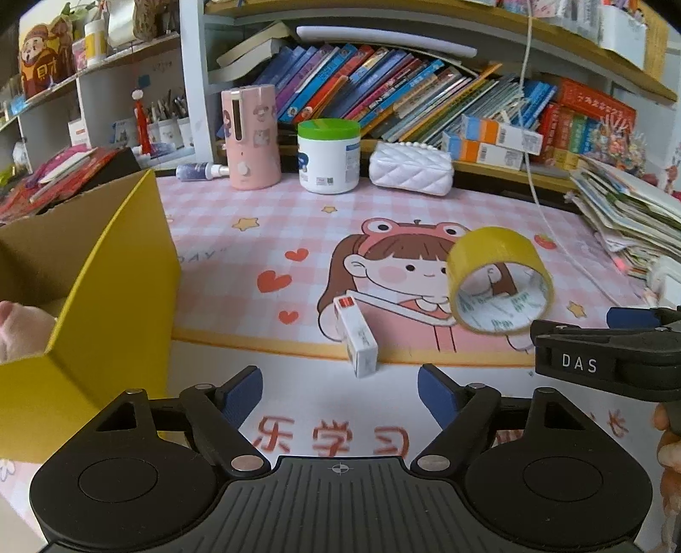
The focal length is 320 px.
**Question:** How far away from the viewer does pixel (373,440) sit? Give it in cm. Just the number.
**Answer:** 18.6

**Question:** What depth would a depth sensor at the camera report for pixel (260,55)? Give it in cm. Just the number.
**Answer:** 42.5

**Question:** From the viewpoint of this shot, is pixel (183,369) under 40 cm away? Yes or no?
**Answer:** yes

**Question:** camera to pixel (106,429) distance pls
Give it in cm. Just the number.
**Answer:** 6.7

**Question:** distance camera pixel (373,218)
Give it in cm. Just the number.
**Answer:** 39.8

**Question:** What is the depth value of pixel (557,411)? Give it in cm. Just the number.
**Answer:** 7.5

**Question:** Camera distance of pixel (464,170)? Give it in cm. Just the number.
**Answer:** 49.1

